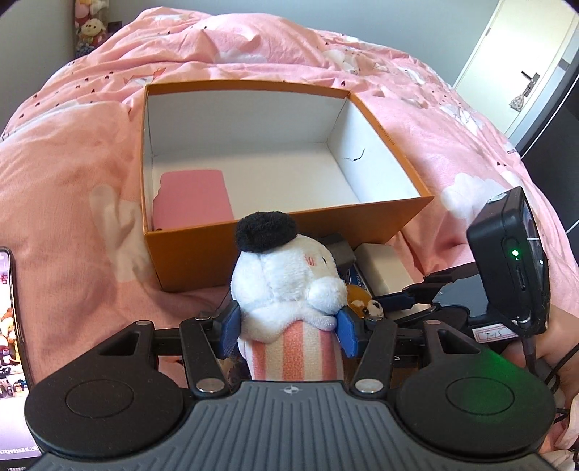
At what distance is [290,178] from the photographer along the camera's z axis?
1.242ft

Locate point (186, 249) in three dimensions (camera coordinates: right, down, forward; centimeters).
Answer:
(-7.6, 0.5, 18.8)

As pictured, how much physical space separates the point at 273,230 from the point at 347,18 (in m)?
2.143

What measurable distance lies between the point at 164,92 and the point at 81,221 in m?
0.182

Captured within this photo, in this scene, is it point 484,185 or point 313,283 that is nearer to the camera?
point 313,283

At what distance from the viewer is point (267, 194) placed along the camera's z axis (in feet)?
1.149

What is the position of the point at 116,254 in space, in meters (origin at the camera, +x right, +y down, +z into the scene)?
(-0.163, 0.012, 0.217)

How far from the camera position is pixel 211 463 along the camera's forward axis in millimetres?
36

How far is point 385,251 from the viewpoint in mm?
318

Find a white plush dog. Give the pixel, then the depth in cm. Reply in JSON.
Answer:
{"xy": [286, 279], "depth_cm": 13.4}

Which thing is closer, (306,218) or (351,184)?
(306,218)

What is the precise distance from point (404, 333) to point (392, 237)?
0.293m

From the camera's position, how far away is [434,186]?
0.351 metres

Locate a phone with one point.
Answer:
(9, 326)

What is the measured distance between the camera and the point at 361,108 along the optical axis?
1.142ft

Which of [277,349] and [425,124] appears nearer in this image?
[277,349]

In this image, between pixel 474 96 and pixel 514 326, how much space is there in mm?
2608

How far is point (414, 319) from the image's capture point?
0.567 ft

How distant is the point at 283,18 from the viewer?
58.9 cm

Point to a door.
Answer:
(525,65)

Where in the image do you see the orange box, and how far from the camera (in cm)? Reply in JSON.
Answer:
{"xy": [202, 256], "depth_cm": 20.5}
